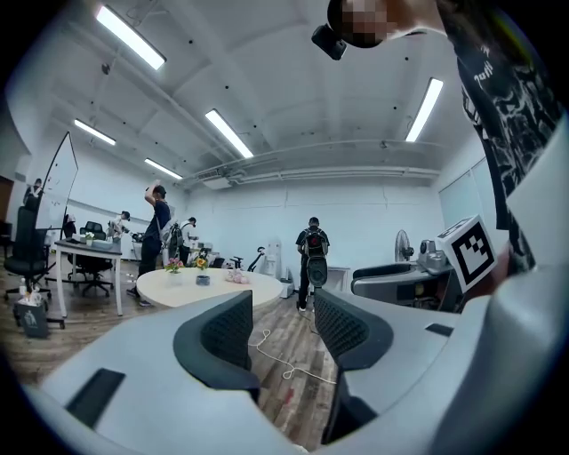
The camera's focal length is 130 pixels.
### What's the camera depth reading for the spot at pixel (x=347, y=148)? Measure in m. Leave out the unit.
2.87

### Distance, the spot at pixel (x=401, y=215) to the spot at pixel (x=276, y=250)? Measure in m. Leave out the unit.
3.36

### So which is further, the spot at pixel (x=388, y=178) or the spot at pixel (x=173, y=171)?
spot at pixel (x=173, y=171)

### How far away from the viewer does the spot at pixel (x=276, y=250) sit? Measure in m. Leave out the unit.
3.38

### Estimate depth: the spot at pixel (x=401, y=215). Measure in m. Leave out the unit.
2.79

### Is the spot at pixel (x=325, y=192) farther from the camera than the spot at pixel (x=266, y=131), or is it the other way around?
spot at pixel (x=325, y=192)

